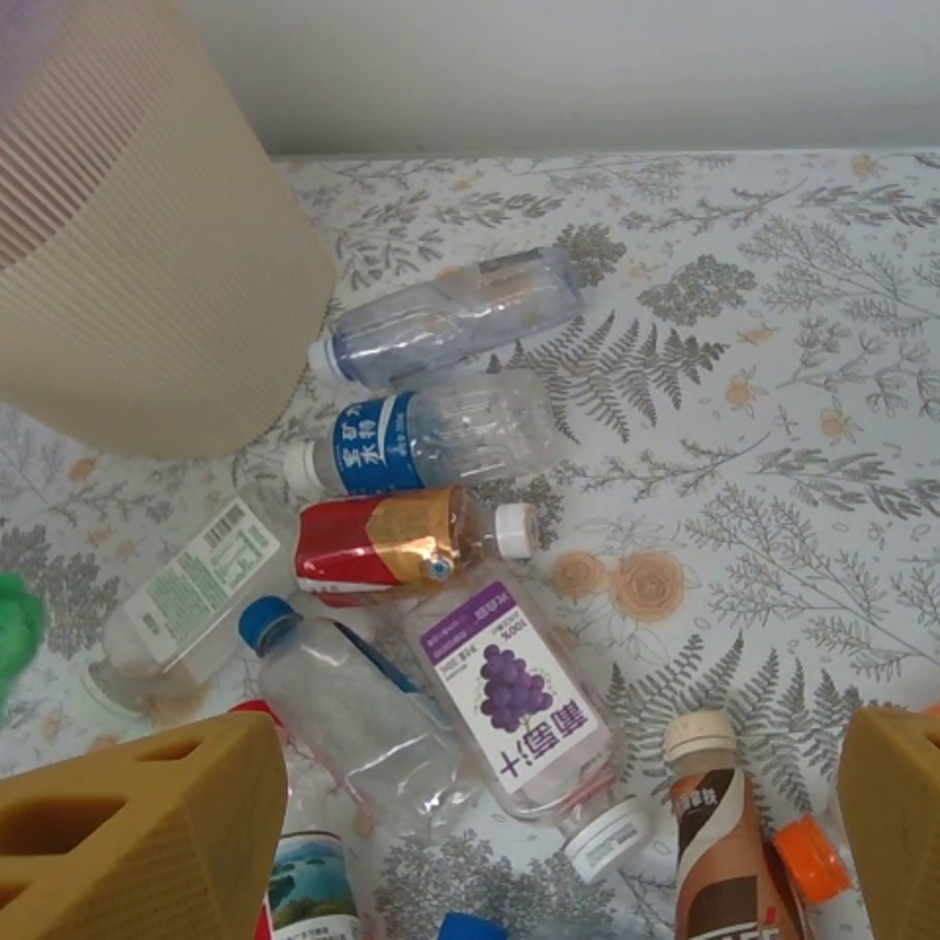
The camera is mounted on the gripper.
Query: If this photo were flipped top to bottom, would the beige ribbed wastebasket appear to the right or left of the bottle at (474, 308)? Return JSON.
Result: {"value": "left"}
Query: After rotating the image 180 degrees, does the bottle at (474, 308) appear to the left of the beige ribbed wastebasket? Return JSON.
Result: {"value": "yes"}
